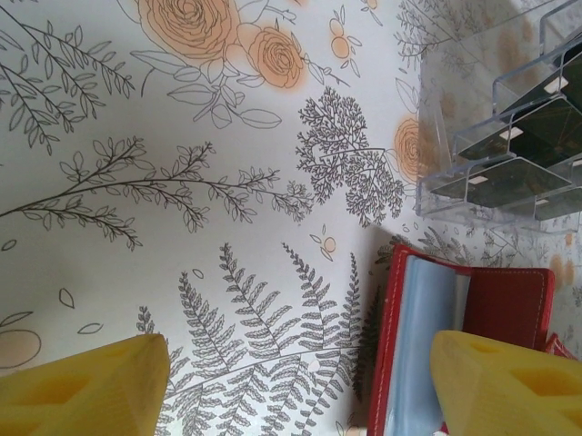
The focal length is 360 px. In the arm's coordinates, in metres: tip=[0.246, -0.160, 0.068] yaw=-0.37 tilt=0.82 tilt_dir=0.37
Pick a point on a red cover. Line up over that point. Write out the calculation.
Red cover: pixel (507, 309)
Going straight down, the gripper lands at: (211, 315)
Gap right in the picture ≈ 0.138 m
Gap up in the picture ≈ -0.009 m
Picture right, in the arm's axes = (cos(yaw), sin(yaw)) = (cos(-0.37), sin(-0.37)) = (0.932, -0.362)
Picture up, in the arm's axes = (-sin(yaw), cos(yaw)) = (0.362, 0.932)
Move = gap right * picture right + gap up * picture up = 0.138 * (0.932, -0.362) + (-0.009) * (0.362, 0.932) = (0.125, -0.058) m
Target = tip + move = (0.246, -0.160) + (0.125, -0.058) = (0.371, -0.218) m
Distance to move = sqrt(0.125^2 + (-0.058)^2) = 0.138 m
Lined up already (within 0.02 m)? 0.138 >= 0.02, so no
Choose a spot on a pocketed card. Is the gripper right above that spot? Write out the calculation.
Pocketed card: pixel (514, 181)
Going straight down, the gripper lands at: (211, 315)
Gap right in the picture ≈ 0.179 m
Gap up in the picture ≈ 0.063 m
Picture right, in the arm's axes = (cos(yaw), sin(yaw)) = (cos(-0.37), sin(-0.37)) = (0.932, -0.362)
Picture up, in the arm's axes = (-sin(yaw), cos(yaw)) = (0.362, 0.932)
Move = gap right * picture right + gap up * picture up = 0.179 * (0.932, -0.362) + 0.063 * (0.362, 0.932) = (0.190, -0.006) m
Target = tip + move = (0.246, -0.160) + (0.190, -0.006) = (0.436, -0.166) m
Distance to move = sqrt(0.190^2 + (-0.006)^2) = 0.190 m
Lined up (within 0.02 m)? 0.190 >= 0.02, so no
